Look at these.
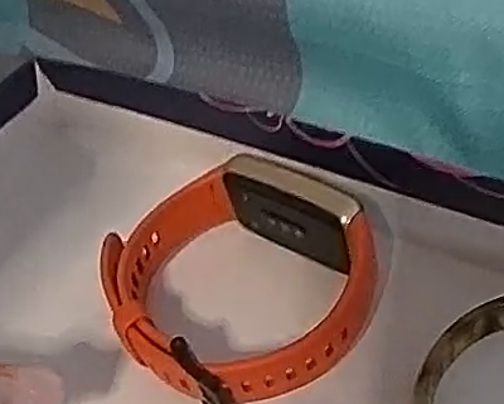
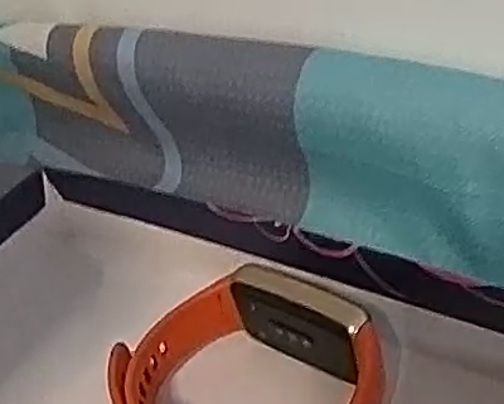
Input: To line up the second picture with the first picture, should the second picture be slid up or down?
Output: up
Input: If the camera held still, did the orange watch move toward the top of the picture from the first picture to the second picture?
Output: no
